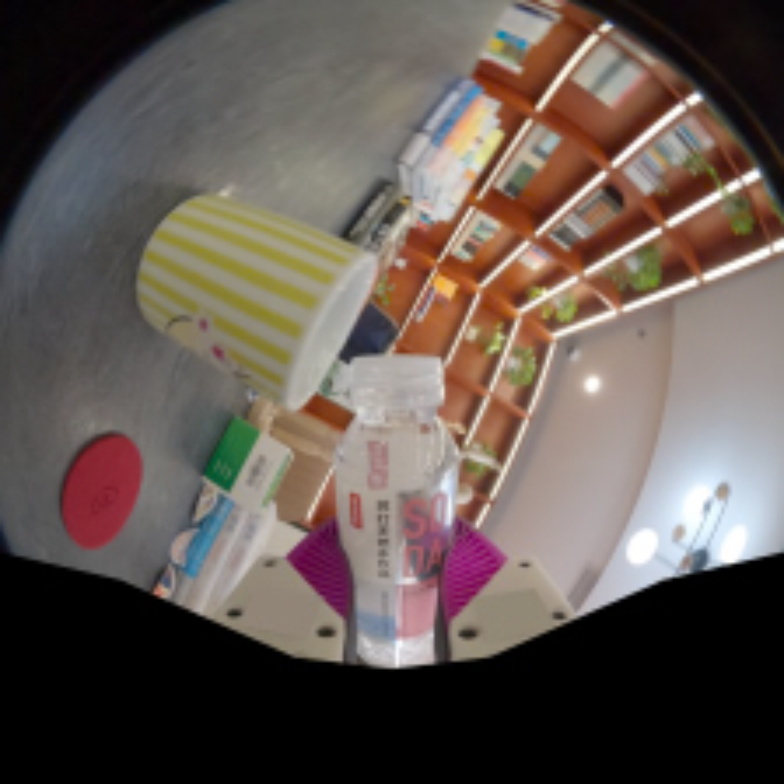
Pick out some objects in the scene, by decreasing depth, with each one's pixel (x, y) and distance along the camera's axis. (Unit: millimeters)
1. green potted plant: [495, 341]; 2428 mm
2. green potted plant: [519, 369]; 2401 mm
3. green potted plant: [565, 306]; 2088 mm
4. book stack: [481, 229]; 1898 mm
5. book stack: [533, 257]; 1888 mm
6. book stack: [600, 208]; 1147 mm
7. book stack: [533, 155]; 1122 mm
8. green and white box: [246, 467]; 293 mm
9. yellow striped cup: [267, 299]; 94 mm

